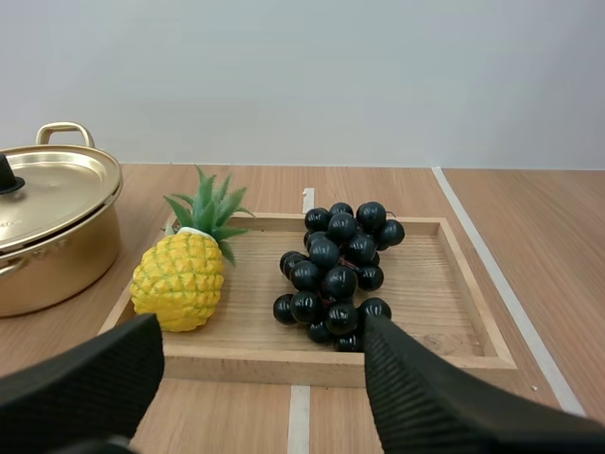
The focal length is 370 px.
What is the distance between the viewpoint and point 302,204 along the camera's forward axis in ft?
1.335

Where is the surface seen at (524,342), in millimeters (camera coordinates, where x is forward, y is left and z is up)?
(256, -155, -79)

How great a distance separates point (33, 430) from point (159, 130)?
451mm

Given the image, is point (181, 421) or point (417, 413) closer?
point (417, 413)

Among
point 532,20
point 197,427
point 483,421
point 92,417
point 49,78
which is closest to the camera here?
point 483,421

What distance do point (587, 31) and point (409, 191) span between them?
24.3 cm

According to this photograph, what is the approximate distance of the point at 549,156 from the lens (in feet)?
1.530

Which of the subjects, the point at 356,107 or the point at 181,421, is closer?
the point at 181,421

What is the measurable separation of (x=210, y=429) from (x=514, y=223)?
34.2cm

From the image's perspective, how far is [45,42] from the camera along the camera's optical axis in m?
0.403

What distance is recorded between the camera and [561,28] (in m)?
0.381

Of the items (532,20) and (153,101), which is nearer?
(532,20)

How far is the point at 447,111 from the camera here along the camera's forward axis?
17.15 inches

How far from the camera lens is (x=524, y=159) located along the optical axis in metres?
0.470

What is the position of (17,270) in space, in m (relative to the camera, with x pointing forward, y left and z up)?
(0.244, 0.194, -0.027)

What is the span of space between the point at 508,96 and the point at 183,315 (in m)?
0.423

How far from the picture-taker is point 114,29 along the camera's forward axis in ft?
1.291

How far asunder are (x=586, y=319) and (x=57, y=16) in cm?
57.3

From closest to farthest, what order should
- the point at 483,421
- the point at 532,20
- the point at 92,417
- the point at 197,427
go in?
1. the point at 483,421
2. the point at 92,417
3. the point at 197,427
4. the point at 532,20

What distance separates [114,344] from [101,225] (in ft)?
0.756

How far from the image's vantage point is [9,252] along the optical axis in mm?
232

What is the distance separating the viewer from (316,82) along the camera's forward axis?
16.57 inches

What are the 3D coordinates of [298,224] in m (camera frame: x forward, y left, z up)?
(0.346, 0.006, 0.006)
